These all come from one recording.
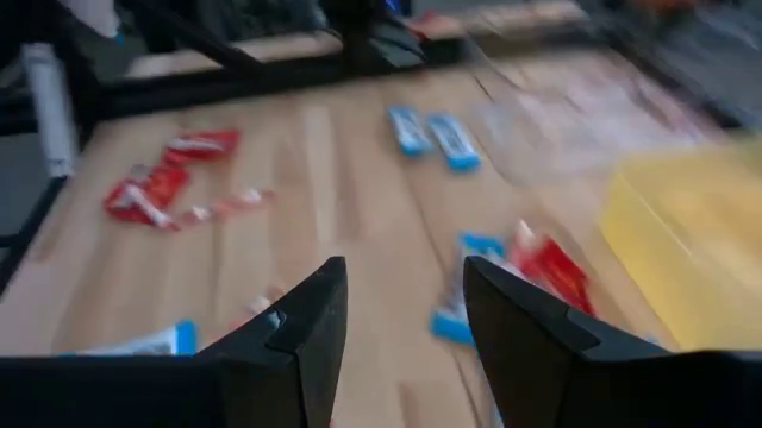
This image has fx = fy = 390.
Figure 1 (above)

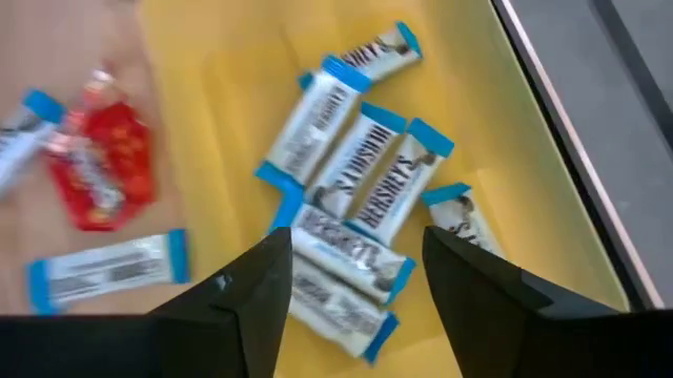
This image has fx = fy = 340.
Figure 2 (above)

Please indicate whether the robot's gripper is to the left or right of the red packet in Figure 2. right
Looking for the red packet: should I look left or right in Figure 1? left
